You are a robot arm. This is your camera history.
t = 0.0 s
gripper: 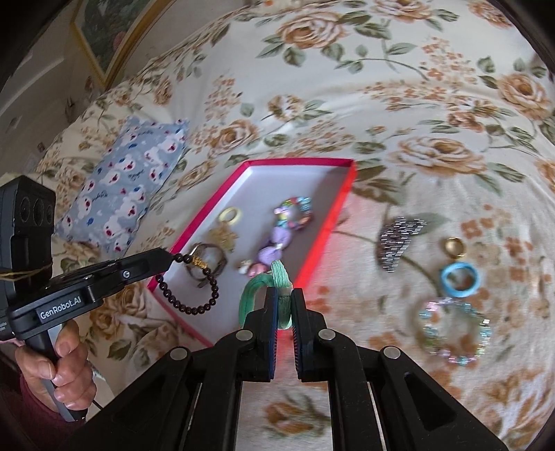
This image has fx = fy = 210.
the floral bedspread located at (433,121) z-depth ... 11in
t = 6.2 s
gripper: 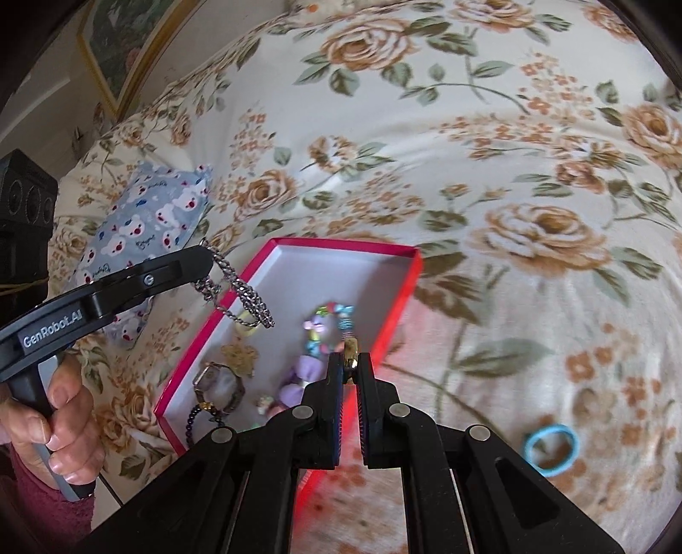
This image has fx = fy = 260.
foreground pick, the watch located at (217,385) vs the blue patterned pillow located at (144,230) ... the watch
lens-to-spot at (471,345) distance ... 7in
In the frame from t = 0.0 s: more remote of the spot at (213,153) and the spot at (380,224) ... the spot at (213,153)
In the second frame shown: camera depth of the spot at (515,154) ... 12in
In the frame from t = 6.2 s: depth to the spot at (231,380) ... 10in
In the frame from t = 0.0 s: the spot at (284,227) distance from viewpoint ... 11in
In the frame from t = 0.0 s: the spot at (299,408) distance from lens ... 5in
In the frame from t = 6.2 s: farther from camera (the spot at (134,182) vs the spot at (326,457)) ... the spot at (134,182)
